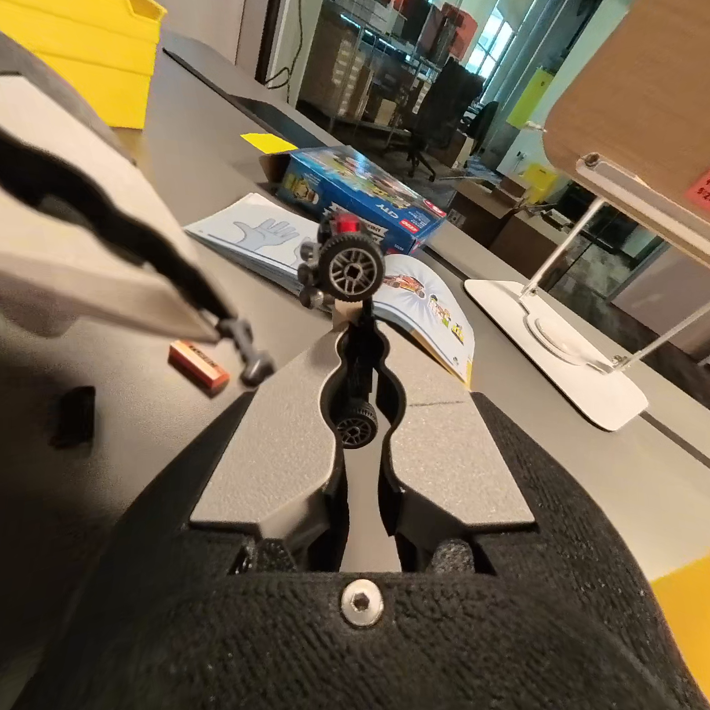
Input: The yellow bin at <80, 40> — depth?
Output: roughly 28.1 cm
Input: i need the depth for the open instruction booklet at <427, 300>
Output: roughly 30.3 cm
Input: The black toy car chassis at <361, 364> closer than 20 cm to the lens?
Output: yes
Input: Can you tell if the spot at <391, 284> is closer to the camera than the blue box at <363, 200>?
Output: yes
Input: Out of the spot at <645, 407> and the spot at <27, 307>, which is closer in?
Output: the spot at <27, 307>
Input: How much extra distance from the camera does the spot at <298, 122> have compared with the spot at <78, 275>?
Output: roughly 52.4 cm
